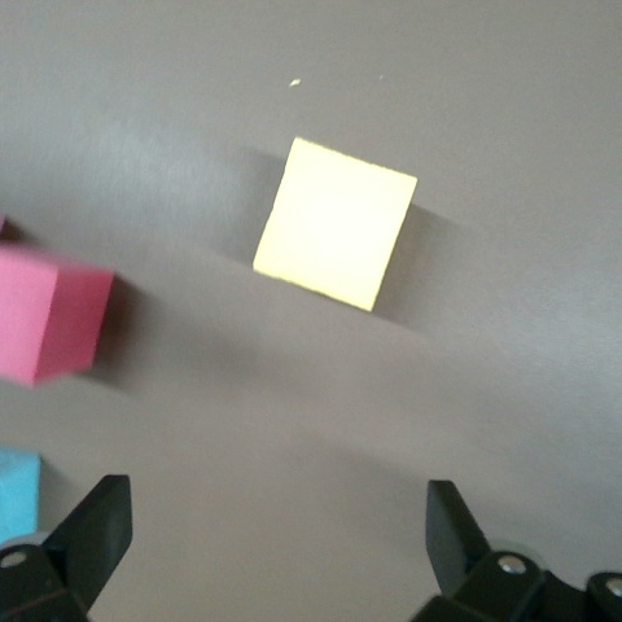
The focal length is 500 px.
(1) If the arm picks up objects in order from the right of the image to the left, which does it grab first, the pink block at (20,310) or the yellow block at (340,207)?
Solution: The yellow block
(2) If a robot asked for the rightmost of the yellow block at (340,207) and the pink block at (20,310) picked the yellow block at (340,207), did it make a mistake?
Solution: No
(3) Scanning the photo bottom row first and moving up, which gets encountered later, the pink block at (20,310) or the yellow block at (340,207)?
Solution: The yellow block
